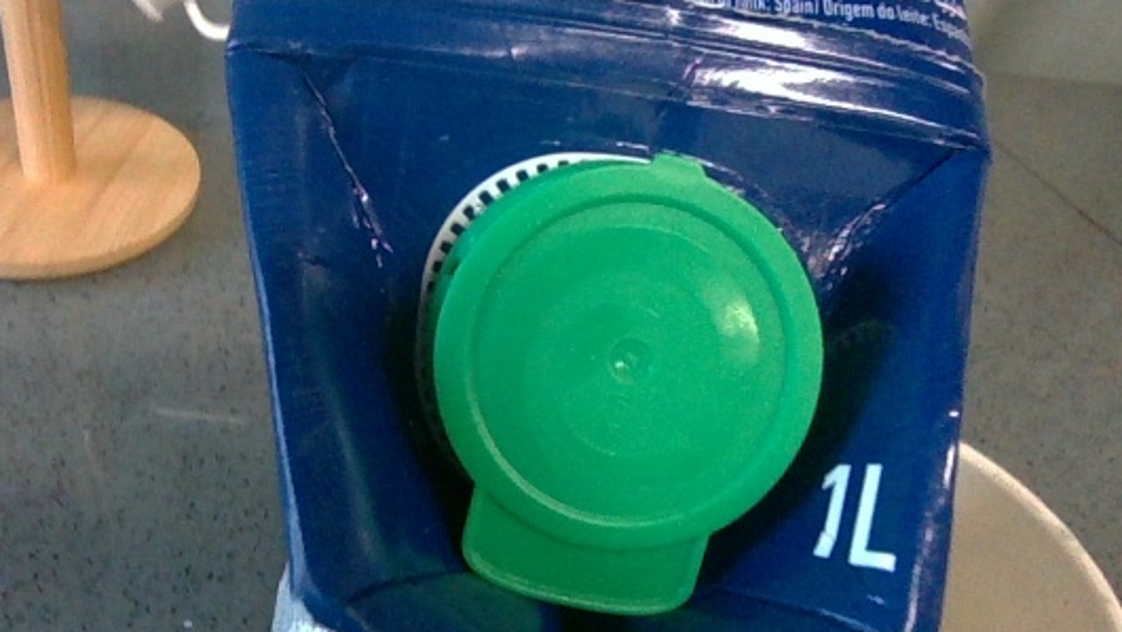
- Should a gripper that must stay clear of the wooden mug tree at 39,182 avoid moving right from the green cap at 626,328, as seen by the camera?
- No
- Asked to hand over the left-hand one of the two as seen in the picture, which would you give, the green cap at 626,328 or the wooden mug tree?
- The wooden mug tree
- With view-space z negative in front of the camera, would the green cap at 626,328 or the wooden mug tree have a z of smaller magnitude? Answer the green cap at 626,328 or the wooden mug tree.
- The green cap
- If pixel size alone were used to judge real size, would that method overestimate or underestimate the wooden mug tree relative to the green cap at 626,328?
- Underestimate
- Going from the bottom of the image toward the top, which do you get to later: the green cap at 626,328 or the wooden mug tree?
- The wooden mug tree
